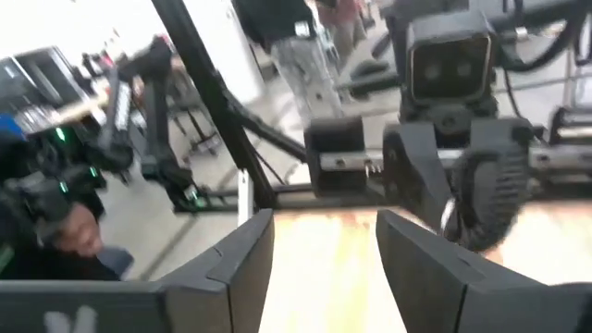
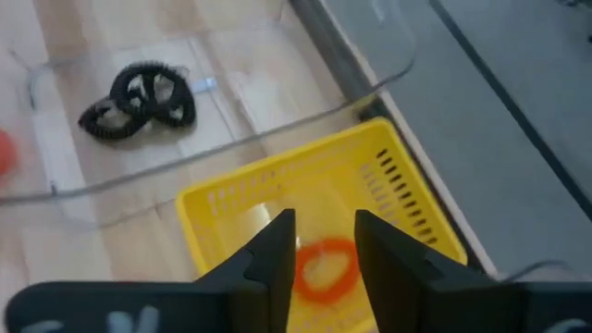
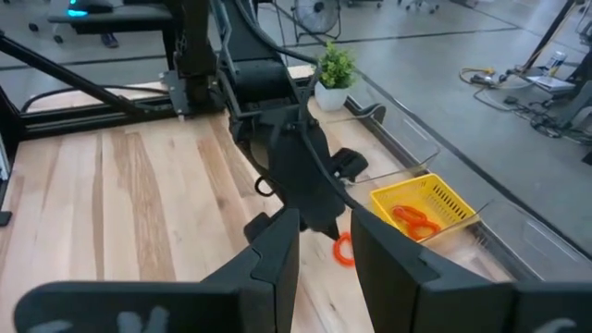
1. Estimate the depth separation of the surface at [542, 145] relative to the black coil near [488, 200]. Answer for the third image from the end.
5.5 cm
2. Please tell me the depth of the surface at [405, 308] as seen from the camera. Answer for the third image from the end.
8.4 cm
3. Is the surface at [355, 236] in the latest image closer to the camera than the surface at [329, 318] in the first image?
yes
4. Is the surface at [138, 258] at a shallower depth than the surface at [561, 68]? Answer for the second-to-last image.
yes
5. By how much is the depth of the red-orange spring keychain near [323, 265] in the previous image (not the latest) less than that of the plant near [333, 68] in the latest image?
47.2 cm
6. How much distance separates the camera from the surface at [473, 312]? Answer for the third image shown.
4.4 cm
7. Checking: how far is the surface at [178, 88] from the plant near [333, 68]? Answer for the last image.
38.3 cm
